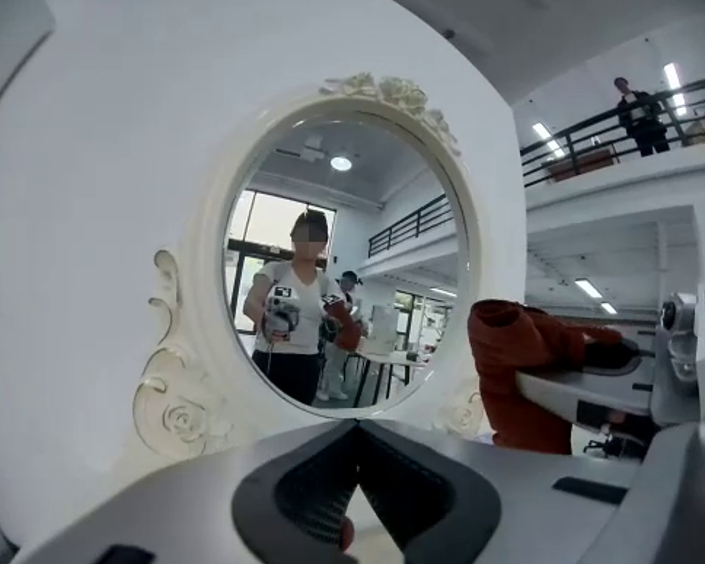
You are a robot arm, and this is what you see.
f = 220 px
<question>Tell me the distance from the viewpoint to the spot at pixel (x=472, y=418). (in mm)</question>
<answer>378 mm.</answer>
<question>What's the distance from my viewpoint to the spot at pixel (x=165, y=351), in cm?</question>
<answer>22.0 cm.</answer>
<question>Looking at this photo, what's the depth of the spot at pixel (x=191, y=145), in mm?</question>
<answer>247 mm.</answer>
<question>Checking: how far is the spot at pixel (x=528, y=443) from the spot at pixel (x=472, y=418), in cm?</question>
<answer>33.0 cm.</answer>
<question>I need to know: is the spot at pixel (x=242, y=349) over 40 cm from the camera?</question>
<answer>No.</answer>
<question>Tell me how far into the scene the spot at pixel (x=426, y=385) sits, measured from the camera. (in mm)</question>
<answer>365 mm.</answer>
